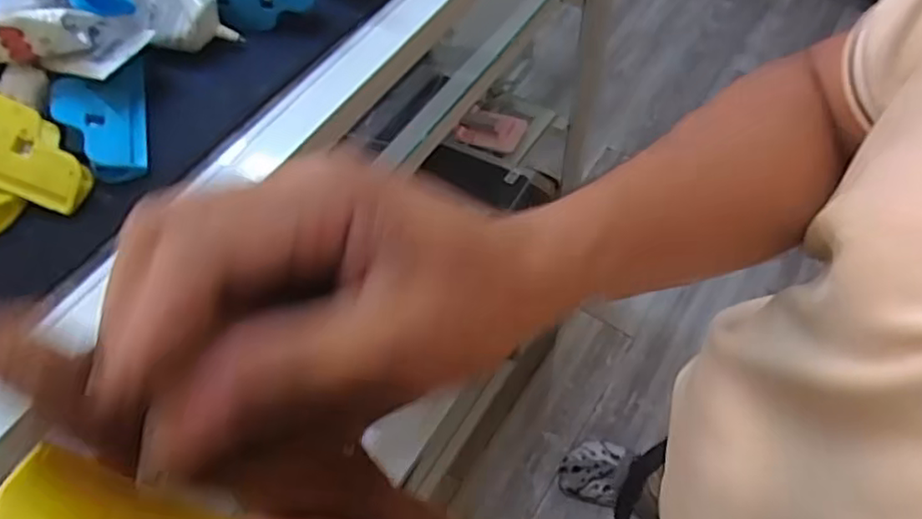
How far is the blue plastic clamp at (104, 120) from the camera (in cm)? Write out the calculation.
Edge pixels: (134, 59), (133, 179)
True size ≈ 7.1 cm
Size in pixels = √((134 - 133)² + (179 - 59)²) = 120 px
Focal length ≈ 650 px
Distance from the camera = focal length · true size / size in pixels = 650 · 7.1 / 120 = 38.5 cm
